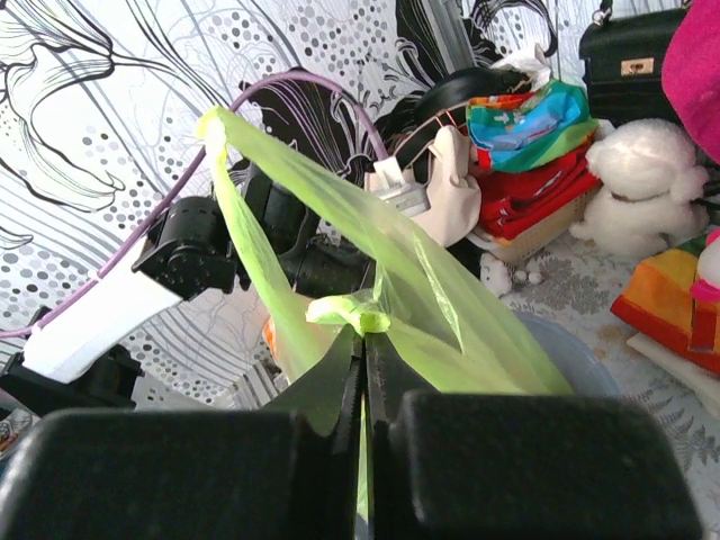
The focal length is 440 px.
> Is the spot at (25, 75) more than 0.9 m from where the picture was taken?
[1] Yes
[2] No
2
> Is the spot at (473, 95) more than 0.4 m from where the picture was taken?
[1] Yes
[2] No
1
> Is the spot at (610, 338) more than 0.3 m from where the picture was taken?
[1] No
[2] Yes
2
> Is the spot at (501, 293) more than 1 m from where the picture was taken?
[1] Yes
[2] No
2
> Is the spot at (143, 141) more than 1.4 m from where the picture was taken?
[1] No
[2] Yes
1
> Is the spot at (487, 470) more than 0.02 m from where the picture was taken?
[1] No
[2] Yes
2
